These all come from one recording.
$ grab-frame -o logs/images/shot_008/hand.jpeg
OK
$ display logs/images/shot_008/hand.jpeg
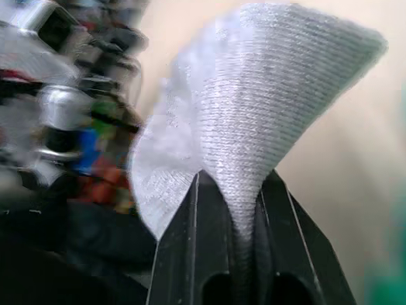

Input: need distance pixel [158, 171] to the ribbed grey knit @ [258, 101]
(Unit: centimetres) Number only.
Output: 7.6
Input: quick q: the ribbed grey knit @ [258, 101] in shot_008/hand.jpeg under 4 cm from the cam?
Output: nope
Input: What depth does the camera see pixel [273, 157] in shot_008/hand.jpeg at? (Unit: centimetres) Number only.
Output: 7.1
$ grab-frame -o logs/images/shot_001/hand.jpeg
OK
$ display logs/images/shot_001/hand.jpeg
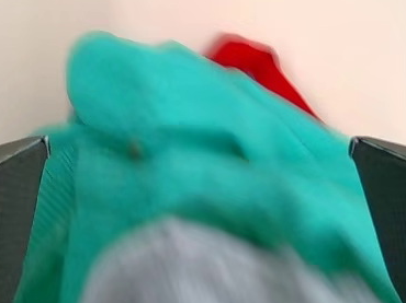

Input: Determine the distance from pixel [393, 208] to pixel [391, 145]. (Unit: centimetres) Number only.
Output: 1.6
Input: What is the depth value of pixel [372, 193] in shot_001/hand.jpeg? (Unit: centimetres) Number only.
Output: 9.9
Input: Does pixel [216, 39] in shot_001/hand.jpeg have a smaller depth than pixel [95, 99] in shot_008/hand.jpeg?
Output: yep
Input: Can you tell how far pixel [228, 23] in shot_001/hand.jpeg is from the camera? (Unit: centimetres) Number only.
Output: 25.5
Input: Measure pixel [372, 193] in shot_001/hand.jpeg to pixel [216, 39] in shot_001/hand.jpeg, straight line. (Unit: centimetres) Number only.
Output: 17.0
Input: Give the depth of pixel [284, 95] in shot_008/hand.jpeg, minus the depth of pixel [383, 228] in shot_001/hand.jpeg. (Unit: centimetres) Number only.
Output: -2.5
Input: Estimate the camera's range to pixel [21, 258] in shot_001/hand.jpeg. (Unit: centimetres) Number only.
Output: 8.7
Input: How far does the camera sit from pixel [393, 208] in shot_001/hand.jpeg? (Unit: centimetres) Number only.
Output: 9.0
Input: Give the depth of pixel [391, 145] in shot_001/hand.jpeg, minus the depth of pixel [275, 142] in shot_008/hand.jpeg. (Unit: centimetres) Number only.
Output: 2.8
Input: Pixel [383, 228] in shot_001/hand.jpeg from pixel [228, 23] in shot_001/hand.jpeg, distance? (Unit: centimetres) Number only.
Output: 18.7
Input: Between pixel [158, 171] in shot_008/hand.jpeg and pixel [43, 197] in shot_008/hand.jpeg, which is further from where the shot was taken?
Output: pixel [43, 197] in shot_008/hand.jpeg
